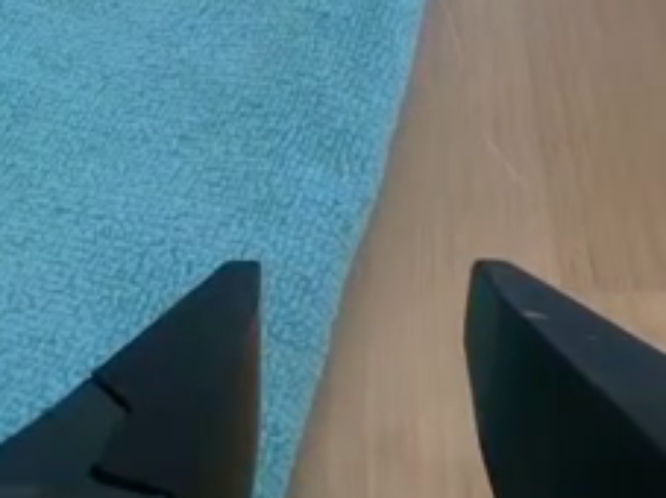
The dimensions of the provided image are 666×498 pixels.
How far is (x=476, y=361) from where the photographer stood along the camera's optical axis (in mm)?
101

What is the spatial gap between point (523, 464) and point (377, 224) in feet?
0.34

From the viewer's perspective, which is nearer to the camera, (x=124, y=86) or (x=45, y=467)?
(x=45, y=467)

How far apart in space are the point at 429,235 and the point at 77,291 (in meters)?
0.07

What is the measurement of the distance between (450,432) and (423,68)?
8.4 cm

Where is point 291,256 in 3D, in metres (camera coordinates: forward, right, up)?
(0.176, -0.008, -0.001)

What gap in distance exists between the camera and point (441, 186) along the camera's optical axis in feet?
0.64

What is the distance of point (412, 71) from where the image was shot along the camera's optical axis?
0.21 metres

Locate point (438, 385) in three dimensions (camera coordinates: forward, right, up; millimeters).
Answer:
(173, 18, -24)

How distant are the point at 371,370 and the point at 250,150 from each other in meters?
0.05

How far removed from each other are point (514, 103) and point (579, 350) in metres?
0.13

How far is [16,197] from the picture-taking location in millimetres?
186

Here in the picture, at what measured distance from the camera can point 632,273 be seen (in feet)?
0.61

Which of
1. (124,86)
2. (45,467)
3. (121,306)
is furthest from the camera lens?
(124,86)

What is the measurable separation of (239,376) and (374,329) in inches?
3.58

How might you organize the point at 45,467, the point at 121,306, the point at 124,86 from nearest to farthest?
the point at 45,467
the point at 121,306
the point at 124,86

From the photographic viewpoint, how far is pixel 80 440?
0.215ft

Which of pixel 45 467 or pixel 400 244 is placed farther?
pixel 400 244

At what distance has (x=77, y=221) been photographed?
18.2 centimetres

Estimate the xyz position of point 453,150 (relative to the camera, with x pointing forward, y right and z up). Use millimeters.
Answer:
(201, 25, 21)

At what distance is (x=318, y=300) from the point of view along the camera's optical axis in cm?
17.2

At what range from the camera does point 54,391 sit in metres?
0.16

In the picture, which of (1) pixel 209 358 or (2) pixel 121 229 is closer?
(1) pixel 209 358
